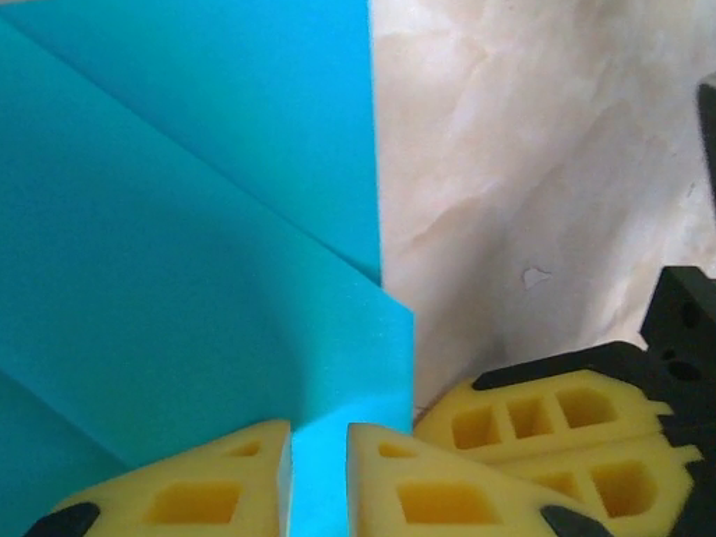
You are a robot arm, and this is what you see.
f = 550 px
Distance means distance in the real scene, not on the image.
straight-line distance pixel <70, 124> to pixel <225, 435>	52 mm
pixel <582, 296> camera distance	182 mm
distance from camera to pixel <225, 435>	86 mm
pixel <617, 488> z distance from camera	111 mm
viewer distance to pixel <81, 459>	72 mm
pixel <489, 27> depth from viewpoint	105 mm
camera depth of pixel <70, 124>	58 mm
